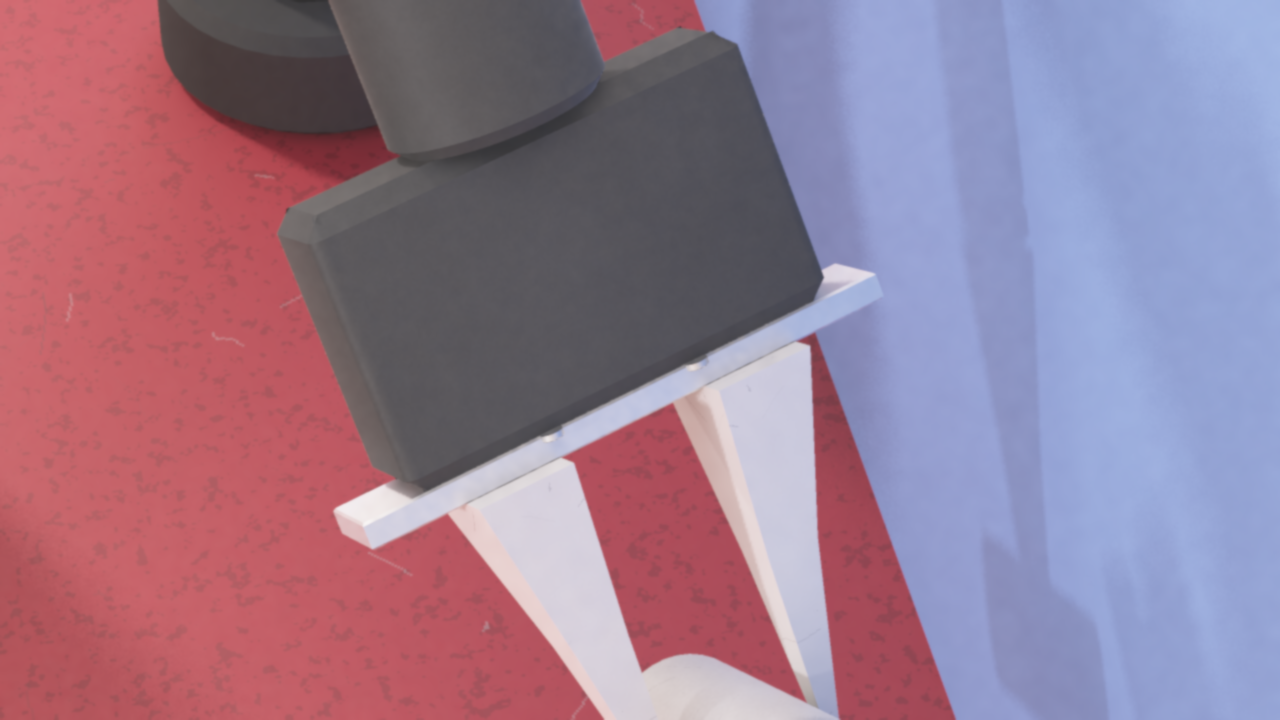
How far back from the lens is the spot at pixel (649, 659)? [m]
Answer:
It's about 1.033 metres away.
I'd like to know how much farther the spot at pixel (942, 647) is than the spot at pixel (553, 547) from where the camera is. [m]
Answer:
The spot at pixel (942, 647) is 0.184 metres farther back.
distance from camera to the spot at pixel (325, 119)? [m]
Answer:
Roughly 1.169 metres from the viewpoint.
